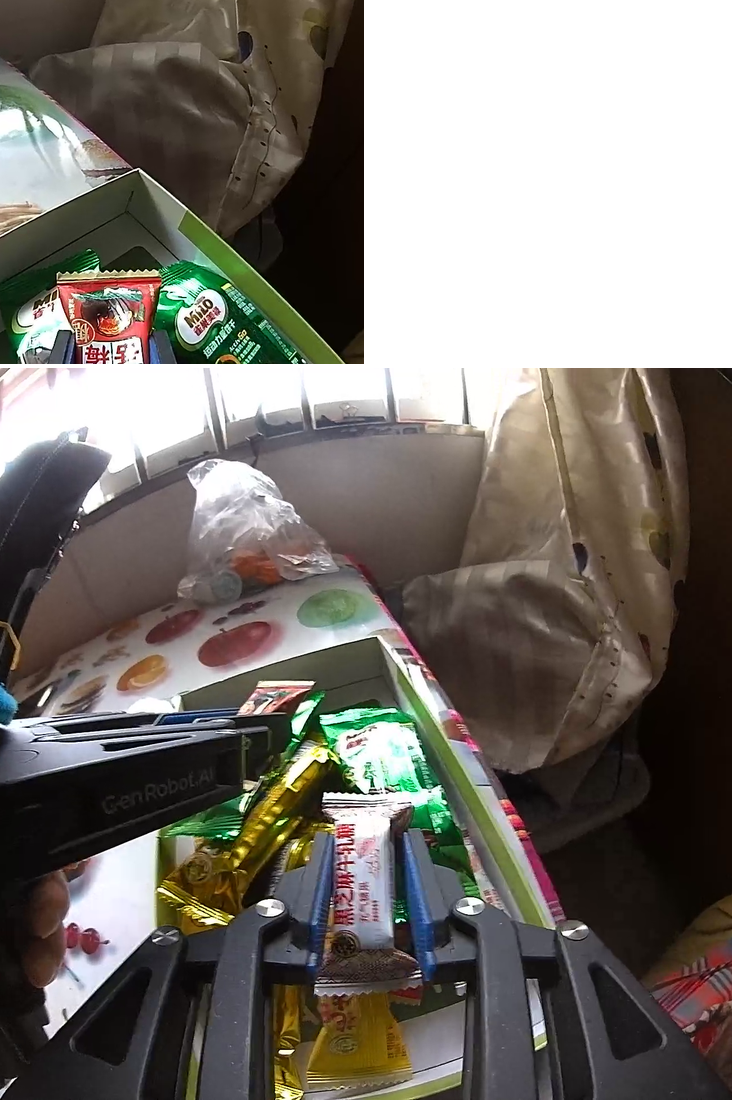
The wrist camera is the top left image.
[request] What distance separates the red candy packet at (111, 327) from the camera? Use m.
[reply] 0.109 m
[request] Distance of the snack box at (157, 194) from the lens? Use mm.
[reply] 195 mm
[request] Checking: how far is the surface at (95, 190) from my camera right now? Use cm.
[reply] 17.6 cm
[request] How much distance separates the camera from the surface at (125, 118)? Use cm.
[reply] 48.4 cm
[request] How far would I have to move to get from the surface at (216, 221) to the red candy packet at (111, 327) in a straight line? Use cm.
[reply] 39.6 cm
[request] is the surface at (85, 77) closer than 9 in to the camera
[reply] no
